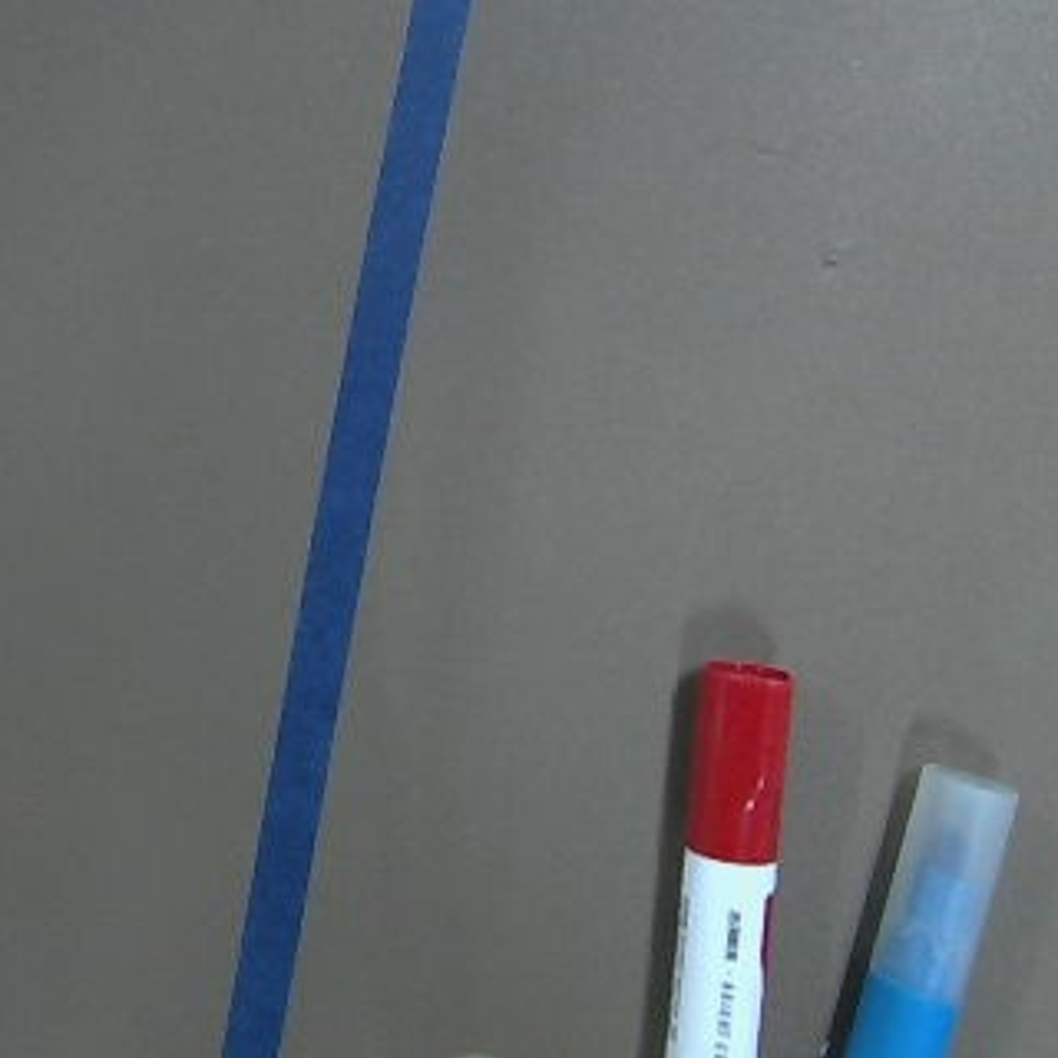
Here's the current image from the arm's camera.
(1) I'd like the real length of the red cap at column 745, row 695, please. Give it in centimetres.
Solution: 3.2 cm
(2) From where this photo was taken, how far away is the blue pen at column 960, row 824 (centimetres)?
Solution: 24.9 cm
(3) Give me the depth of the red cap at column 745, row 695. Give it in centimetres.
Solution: 25.1 cm
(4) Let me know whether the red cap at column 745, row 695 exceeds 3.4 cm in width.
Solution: No
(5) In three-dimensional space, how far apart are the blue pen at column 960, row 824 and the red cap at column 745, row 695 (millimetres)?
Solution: 40 mm
